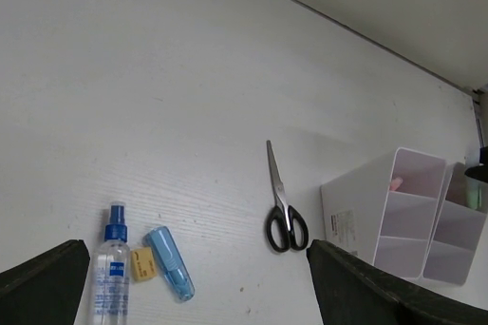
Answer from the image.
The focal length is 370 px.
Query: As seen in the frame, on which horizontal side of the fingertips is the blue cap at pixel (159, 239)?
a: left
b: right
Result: a
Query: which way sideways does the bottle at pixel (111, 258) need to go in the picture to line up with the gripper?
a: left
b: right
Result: b
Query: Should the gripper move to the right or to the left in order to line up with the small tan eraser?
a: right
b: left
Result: b
